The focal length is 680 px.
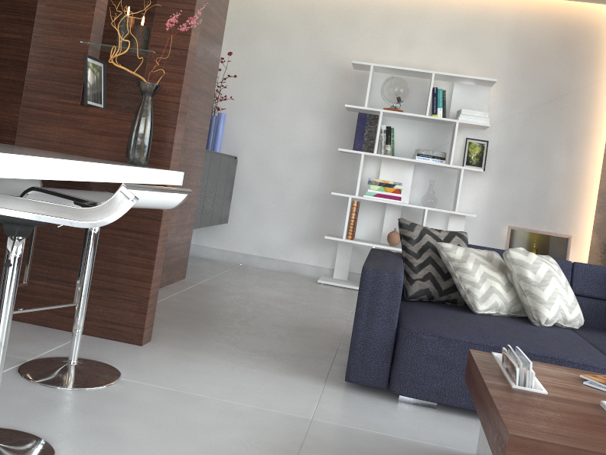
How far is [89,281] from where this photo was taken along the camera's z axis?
95.6 inches

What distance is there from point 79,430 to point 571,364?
69.5 inches

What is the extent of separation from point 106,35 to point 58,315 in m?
2.01

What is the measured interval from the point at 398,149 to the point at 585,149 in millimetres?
1502

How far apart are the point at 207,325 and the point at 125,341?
61 centimetres

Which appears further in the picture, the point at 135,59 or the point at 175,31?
the point at 135,59

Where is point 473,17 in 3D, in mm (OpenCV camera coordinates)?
(1421, -1750, 5523)

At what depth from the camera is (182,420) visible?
2.19 metres

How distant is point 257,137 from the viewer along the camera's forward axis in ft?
19.1

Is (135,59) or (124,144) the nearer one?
(124,144)

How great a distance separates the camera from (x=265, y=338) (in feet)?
11.2

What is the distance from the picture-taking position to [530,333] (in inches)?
114

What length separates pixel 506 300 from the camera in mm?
3178

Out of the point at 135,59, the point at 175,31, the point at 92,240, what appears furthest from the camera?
the point at 135,59

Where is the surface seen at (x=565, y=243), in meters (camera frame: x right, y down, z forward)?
(2.12, 0.12, 5.51)

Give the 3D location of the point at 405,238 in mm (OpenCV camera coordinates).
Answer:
(511, 53, 3381)

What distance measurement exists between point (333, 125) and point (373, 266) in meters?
3.09

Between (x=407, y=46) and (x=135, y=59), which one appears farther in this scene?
(x=407, y=46)

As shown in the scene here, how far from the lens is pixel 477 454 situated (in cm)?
226

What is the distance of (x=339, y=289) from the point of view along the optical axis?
5.35 meters

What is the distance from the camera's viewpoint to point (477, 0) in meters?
5.51

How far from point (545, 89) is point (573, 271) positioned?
2.49m

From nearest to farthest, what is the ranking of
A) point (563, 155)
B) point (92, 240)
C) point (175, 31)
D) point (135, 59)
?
point (92, 240) < point (175, 31) < point (135, 59) < point (563, 155)
